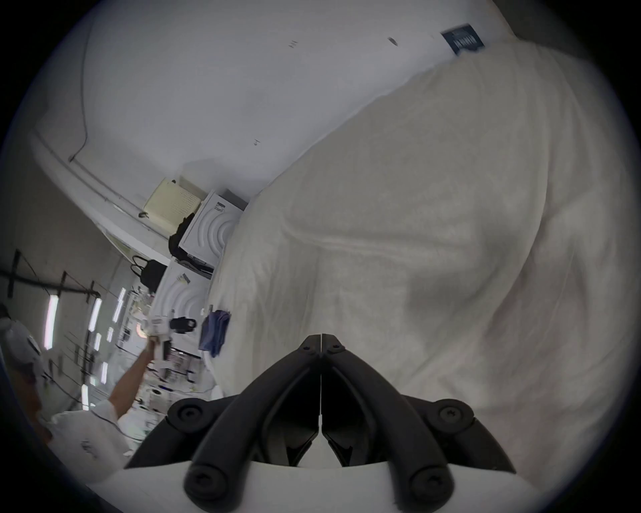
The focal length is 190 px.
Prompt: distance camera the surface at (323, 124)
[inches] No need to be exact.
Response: 36in

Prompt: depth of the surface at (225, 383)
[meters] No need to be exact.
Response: 0.44m

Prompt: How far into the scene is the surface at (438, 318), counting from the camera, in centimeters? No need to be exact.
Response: 19cm

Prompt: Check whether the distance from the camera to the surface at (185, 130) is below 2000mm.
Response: Yes

